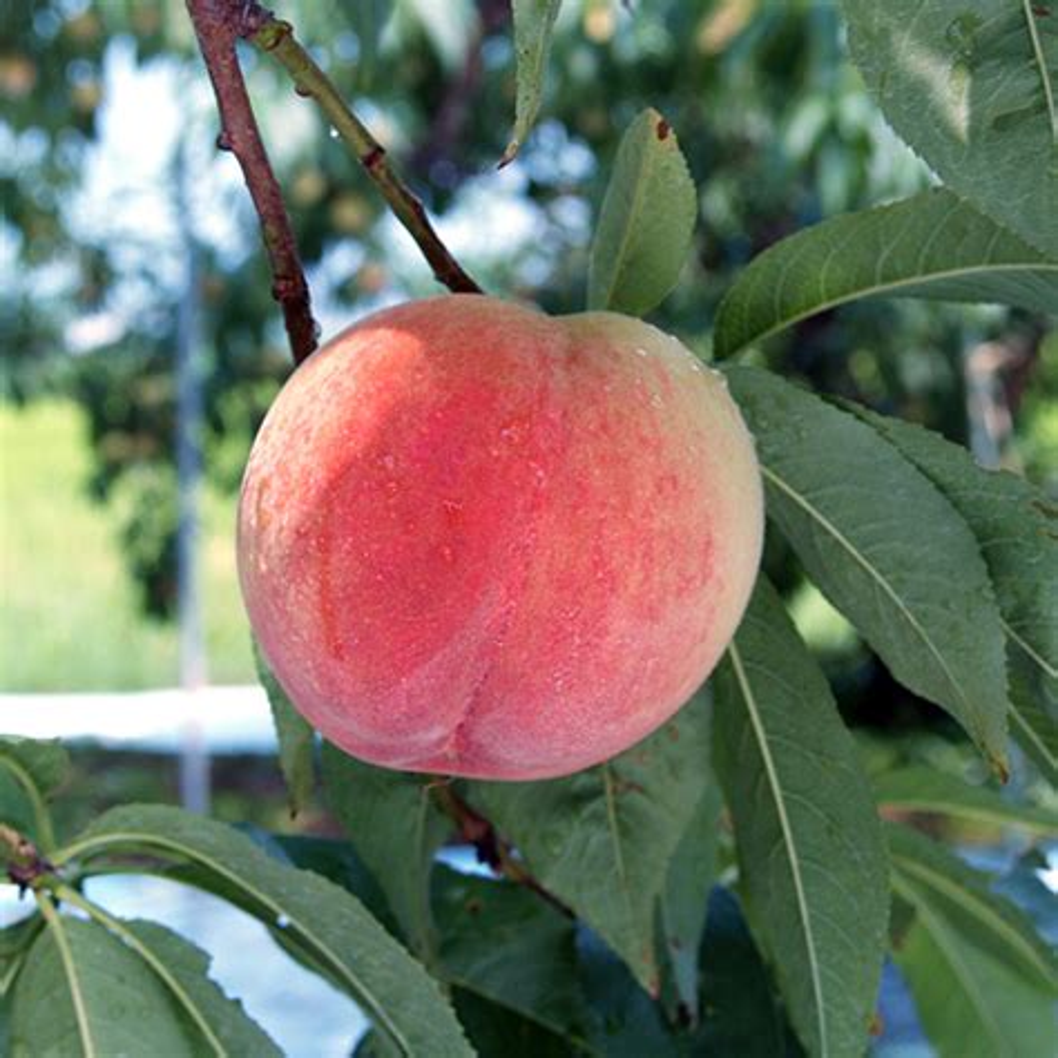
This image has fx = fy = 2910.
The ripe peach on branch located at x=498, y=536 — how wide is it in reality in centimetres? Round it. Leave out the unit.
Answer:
8
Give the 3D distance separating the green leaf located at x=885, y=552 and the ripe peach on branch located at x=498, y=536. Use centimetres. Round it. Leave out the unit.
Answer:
8
